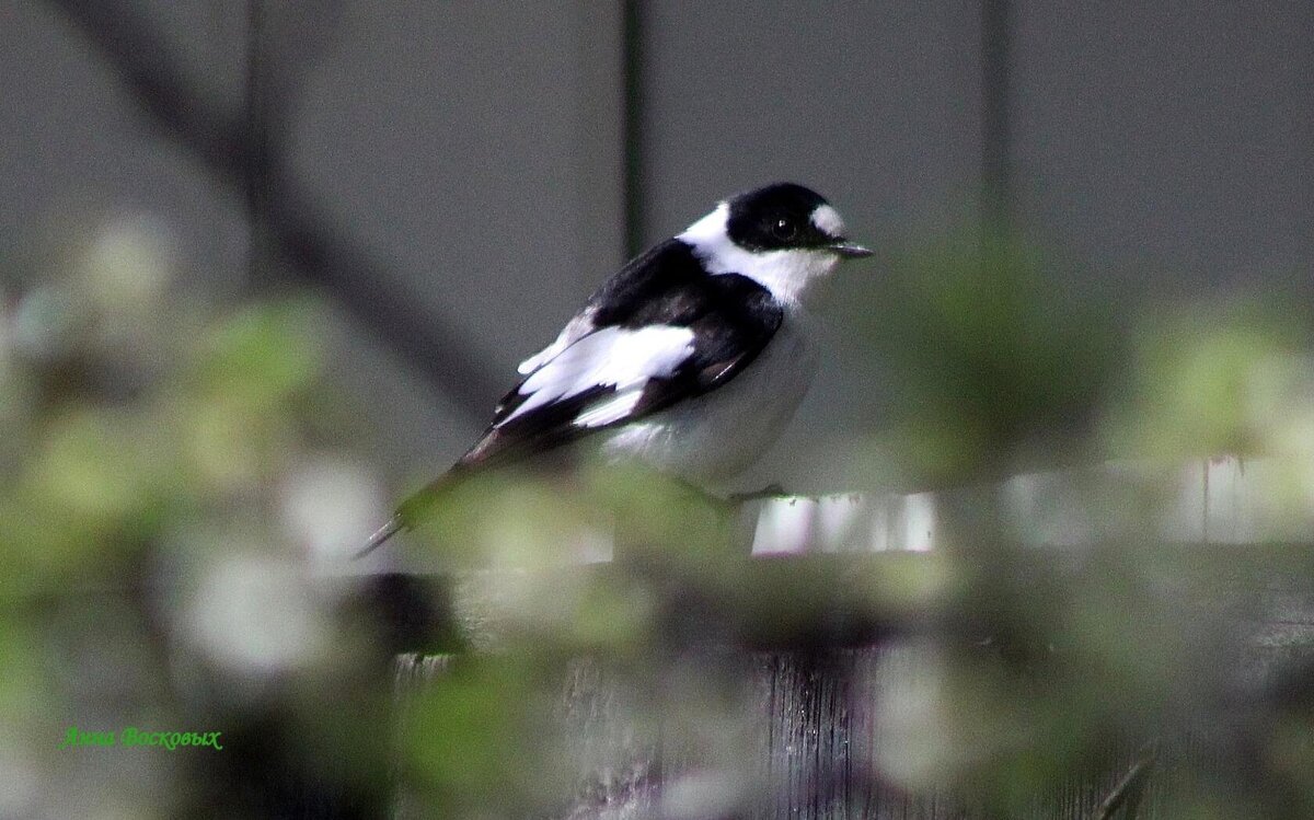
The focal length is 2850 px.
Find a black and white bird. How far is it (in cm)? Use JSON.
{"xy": [678, 348], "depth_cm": 60.8}
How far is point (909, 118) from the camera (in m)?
0.650
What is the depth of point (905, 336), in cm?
37.6
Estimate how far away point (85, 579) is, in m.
0.392
